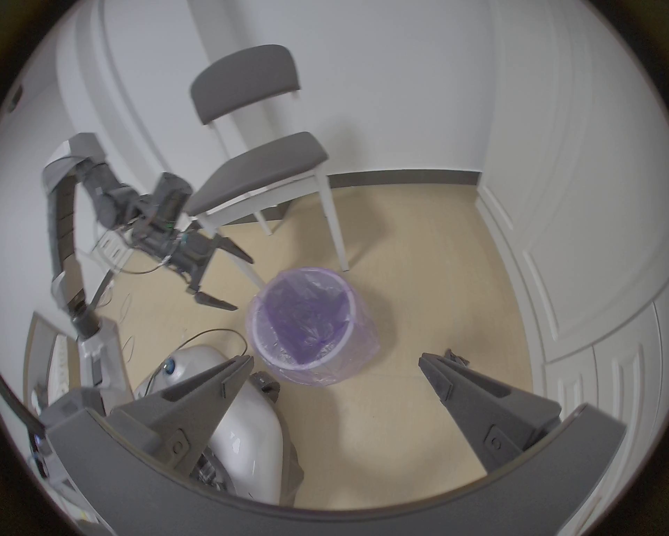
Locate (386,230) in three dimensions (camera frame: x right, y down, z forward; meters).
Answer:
(0.234, -0.169, 0.781)

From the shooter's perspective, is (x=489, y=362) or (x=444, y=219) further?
(x=444, y=219)

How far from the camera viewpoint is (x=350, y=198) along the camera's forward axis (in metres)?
0.986

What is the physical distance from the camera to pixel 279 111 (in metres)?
0.745

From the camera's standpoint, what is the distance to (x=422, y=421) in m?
0.357

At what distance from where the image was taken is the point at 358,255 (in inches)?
28.78

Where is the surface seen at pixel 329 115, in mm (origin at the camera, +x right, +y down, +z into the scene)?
(-24, -773, 750)

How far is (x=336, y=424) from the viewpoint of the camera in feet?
1.306

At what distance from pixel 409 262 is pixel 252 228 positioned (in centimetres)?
89.0

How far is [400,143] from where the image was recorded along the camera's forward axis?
0.807 metres

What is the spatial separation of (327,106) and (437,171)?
0.696m

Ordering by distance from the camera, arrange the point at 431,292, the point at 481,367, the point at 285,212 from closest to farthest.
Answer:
the point at 481,367 < the point at 431,292 < the point at 285,212

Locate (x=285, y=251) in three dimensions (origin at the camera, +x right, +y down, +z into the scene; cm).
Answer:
(-22.9, -8.0, 83.4)

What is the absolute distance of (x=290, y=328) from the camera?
1.407 feet

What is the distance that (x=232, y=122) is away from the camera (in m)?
0.565

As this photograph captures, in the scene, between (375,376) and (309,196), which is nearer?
(375,376)

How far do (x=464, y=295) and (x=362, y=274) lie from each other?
374 millimetres

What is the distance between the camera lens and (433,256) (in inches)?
25.63

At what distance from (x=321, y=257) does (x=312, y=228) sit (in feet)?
0.676

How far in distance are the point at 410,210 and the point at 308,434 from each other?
98.0 centimetres

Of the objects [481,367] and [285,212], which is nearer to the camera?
[481,367]

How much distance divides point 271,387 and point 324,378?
0.225m

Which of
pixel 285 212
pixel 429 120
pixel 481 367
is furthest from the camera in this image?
pixel 285 212
